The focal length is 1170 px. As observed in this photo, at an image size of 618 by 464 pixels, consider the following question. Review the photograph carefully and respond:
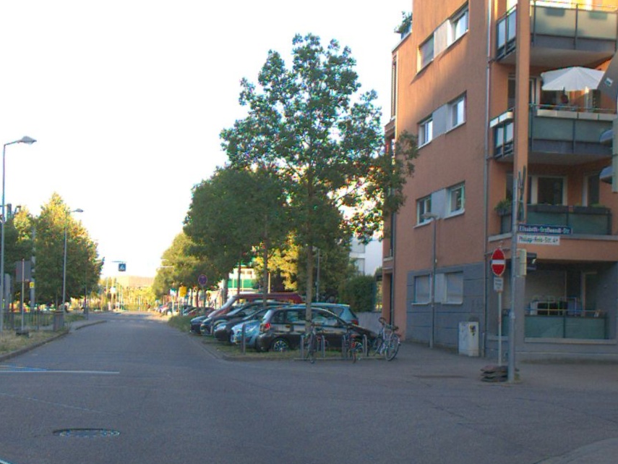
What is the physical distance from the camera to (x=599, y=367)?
30.9m

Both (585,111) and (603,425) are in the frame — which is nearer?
(603,425)

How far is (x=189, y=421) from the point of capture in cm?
1467

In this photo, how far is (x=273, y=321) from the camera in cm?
3691

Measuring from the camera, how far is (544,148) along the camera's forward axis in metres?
34.1

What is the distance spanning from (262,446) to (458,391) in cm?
1047

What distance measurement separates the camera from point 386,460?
12066 millimetres

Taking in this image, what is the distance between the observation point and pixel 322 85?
1344 inches

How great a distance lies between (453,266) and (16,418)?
27.2m

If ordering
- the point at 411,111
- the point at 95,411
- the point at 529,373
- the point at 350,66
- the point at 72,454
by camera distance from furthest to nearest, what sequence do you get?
the point at 411,111 > the point at 350,66 > the point at 529,373 > the point at 95,411 > the point at 72,454

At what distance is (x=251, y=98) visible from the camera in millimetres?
34697

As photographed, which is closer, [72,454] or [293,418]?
[72,454]

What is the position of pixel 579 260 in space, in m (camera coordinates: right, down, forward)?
(7.52, 0.77, 33.79)

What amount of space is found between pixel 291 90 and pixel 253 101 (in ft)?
3.77

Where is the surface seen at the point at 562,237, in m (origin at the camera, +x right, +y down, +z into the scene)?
(7.09, 0.16, 33.89)

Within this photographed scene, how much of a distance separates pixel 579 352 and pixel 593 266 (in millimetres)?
3002

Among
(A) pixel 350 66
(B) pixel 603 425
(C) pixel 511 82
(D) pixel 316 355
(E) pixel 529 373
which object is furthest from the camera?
(C) pixel 511 82

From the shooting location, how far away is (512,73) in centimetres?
3661

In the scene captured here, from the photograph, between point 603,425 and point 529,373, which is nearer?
point 603,425

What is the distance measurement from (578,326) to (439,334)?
8359 millimetres

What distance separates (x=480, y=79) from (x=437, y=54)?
224 inches

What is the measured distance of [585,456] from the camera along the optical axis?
12.9m

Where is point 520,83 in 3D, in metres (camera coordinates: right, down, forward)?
(5.85, -3.91, 33.75)
